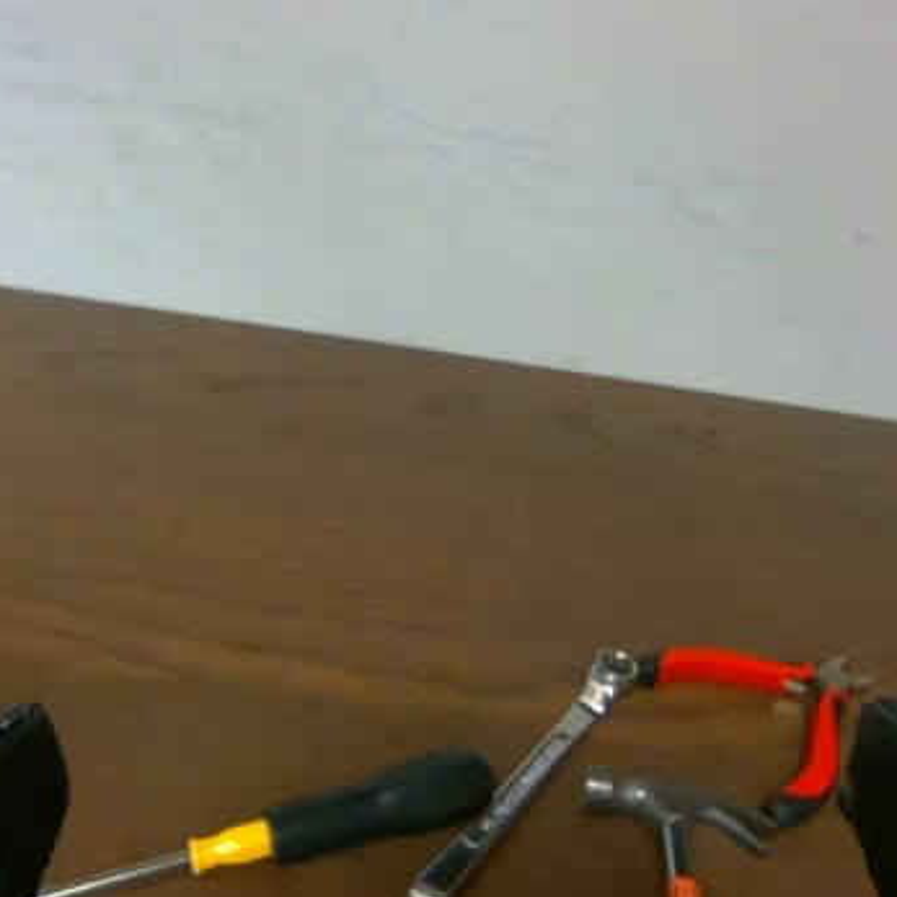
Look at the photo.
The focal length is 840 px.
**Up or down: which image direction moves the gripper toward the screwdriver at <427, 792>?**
down

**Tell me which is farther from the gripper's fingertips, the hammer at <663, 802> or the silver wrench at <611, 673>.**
silver wrench

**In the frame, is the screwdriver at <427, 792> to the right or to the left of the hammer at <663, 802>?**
left

